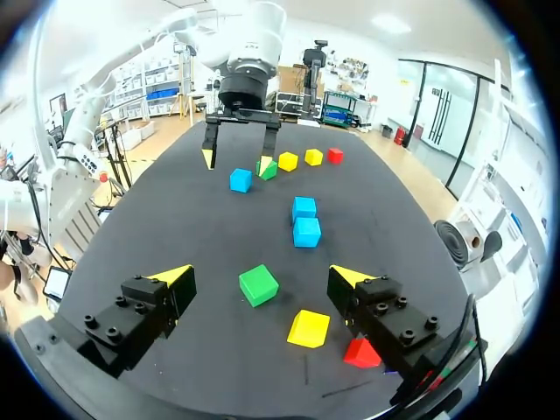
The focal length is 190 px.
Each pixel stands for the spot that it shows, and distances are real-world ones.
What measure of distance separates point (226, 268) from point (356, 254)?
0.182m

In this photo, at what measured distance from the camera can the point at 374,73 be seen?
3251 mm

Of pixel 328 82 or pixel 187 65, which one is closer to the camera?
pixel 187 65

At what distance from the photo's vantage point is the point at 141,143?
237.5cm

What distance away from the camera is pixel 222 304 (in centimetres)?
17.5

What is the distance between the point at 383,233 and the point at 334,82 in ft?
15.474

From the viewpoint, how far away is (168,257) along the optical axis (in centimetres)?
21.1

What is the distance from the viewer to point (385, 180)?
419 millimetres

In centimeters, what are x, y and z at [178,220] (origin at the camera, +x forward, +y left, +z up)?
(26.5, 14.0, -2.7)

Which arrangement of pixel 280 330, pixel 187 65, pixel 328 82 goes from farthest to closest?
pixel 328 82, pixel 187 65, pixel 280 330

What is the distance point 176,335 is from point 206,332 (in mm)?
34

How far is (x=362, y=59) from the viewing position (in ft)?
10.106

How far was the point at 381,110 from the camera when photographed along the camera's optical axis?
12.572ft

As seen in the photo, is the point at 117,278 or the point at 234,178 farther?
the point at 234,178

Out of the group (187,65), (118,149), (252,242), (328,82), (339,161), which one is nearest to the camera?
(252,242)

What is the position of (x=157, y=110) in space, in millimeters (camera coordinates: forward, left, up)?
(3621, 2775, 2329)

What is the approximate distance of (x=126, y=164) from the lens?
73.94 inches

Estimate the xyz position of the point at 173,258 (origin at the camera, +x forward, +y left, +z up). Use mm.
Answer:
(212, 122, -73)

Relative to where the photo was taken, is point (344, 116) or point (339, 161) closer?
point (339, 161)

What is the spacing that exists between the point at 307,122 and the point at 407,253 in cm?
255.9

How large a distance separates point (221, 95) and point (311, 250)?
0.259 meters

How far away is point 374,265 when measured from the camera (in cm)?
22.4

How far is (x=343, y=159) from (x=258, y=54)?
35.8cm
